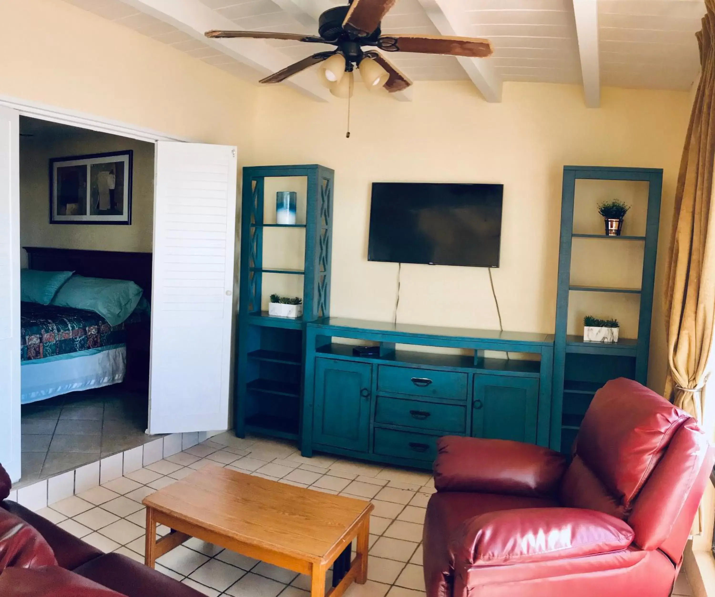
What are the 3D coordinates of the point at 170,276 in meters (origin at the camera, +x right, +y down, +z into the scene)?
(-1.20, -0.14, 3.69)

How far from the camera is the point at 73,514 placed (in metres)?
2.93

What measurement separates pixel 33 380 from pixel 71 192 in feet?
7.59

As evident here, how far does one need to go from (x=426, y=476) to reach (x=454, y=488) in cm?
135

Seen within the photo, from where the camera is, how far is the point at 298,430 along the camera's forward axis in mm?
4086

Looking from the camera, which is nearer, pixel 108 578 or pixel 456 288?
pixel 108 578

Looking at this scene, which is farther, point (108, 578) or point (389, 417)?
point (389, 417)

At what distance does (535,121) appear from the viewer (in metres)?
3.76

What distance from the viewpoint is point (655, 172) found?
3.27 m

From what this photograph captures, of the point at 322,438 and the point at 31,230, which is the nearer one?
the point at 322,438

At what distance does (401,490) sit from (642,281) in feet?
6.21

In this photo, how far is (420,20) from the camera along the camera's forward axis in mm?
2896

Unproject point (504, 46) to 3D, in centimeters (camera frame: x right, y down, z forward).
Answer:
(79, -137, 311)

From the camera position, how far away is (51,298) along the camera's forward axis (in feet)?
16.1

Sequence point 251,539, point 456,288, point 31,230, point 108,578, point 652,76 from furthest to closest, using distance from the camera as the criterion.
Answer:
point 31,230, point 456,288, point 652,76, point 251,539, point 108,578

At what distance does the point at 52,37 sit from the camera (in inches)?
114

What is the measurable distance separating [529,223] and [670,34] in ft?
4.51

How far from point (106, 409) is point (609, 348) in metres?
3.51

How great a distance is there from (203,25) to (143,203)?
7.87 ft

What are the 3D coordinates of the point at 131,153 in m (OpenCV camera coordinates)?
(-2.00, -1.28, 5.08)

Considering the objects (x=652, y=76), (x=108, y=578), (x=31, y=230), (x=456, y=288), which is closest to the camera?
(x=108, y=578)

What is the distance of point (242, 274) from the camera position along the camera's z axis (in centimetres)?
423

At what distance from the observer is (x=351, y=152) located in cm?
420
